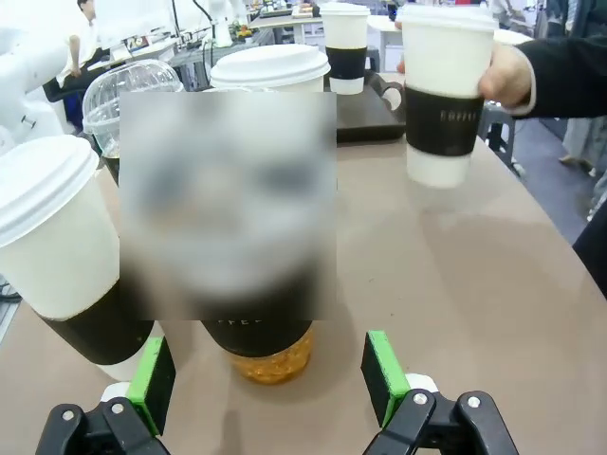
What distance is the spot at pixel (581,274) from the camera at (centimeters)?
The camera is 21.0 cm from the spot at pixel (581,274).
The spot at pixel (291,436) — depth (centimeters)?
19.7 cm.
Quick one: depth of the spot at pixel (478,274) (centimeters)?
Roughly 25.0 cm from the viewpoint.
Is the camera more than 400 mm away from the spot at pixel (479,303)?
no
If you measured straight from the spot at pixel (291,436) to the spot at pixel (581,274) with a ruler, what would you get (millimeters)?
Roughly 253 mm.
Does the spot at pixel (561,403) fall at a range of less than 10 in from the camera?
yes
